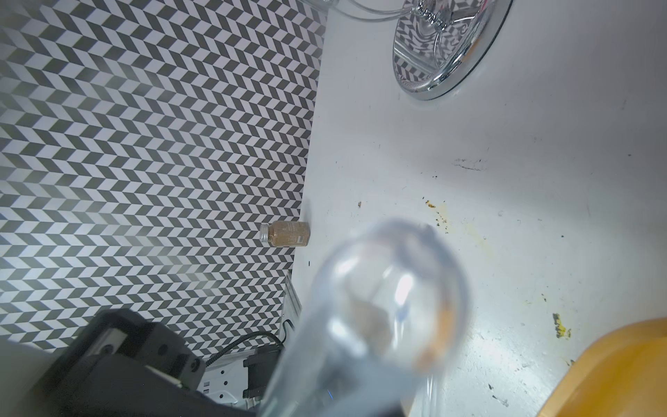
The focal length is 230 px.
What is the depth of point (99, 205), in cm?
52.6
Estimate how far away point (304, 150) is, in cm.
69.2
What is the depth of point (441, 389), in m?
0.23
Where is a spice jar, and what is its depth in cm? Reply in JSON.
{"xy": [281, 233], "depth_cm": 57.2}
